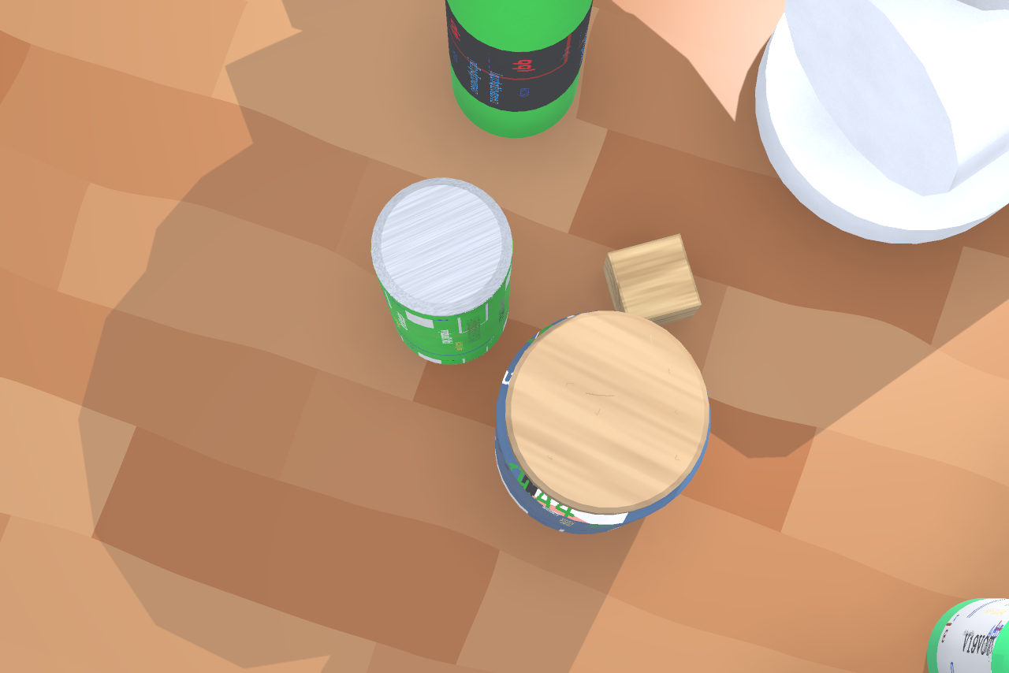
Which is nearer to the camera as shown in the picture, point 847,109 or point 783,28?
point 847,109

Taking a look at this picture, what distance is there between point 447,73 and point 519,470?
9.32 inches

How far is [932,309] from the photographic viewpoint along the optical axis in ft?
2.241

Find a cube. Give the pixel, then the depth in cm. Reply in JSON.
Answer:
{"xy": [653, 280], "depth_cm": 65.0}

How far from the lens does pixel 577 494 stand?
1.716 ft

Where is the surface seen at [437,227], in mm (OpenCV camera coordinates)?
(-25, -41, 549)

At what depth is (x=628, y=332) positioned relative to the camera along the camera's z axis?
0.533 meters

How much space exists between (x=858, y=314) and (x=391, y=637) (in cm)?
25.9

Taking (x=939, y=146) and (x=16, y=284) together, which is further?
(x=16, y=284)

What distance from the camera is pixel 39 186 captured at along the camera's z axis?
2.257ft

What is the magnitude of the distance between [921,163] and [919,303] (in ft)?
0.413

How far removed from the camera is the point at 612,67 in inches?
27.57

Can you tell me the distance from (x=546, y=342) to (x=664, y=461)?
0.196ft

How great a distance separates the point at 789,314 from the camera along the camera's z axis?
2.237 ft

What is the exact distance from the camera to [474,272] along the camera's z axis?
1.794 ft

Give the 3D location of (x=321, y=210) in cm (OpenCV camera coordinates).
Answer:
(-8.5, -5.9, 68.8)

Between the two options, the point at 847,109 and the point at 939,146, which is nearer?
the point at 939,146

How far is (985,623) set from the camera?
59.8cm
